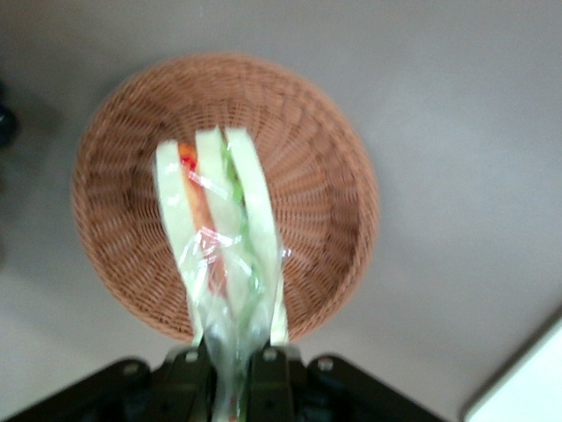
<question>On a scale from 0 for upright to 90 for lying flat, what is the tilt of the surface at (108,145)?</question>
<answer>34 degrees.</answer>
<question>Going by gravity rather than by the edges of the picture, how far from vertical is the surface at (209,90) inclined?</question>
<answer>29 degrees.</answer>
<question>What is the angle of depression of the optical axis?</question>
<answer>73 degrees.</answer>
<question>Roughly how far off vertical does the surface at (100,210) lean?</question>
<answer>31 degrees.</answer>
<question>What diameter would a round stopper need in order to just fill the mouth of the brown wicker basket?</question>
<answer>10.6 in.</answer>
